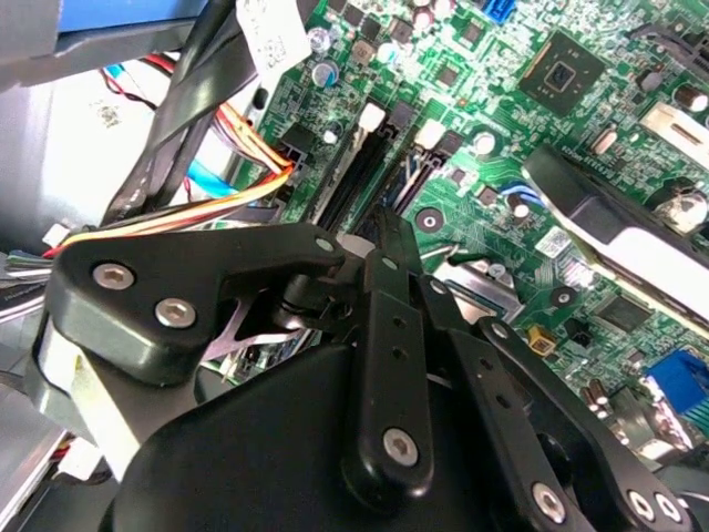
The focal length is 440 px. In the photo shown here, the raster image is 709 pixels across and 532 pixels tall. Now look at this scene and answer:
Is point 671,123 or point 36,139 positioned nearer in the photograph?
point 671,123

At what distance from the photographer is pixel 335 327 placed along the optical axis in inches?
4.47

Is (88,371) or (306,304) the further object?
(306,304)

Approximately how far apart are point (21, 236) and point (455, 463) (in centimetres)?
25.1

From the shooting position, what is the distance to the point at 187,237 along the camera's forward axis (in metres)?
0.09

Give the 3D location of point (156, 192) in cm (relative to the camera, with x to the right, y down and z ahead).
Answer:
(-6.3, -2.2, 14.0)

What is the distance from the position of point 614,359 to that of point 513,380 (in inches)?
5.76

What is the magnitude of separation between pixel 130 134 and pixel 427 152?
0.10 meters

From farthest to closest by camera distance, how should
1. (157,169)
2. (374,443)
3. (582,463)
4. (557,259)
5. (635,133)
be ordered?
(557,259), (635,133), (157,169), (582,463), (374,443)

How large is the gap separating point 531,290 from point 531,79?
0.09 meters

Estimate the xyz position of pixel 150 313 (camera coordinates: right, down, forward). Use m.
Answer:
(-0.033, 0.008, 0.072)

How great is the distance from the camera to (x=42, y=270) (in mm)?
146

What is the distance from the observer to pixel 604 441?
0.310ft

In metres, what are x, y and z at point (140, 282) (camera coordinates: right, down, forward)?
(-0.037, 0.003, 0.077)

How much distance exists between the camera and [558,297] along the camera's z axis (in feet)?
0.67

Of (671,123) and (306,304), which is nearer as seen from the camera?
(306,304)

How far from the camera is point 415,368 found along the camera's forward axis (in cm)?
8.4

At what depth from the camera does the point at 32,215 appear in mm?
223

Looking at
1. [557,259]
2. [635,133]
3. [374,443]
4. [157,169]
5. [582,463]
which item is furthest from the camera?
[557,259]

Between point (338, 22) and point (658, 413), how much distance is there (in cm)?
24.0

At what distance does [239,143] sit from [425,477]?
0.355ft

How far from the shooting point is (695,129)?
0.15m

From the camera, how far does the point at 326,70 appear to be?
6.07 inches
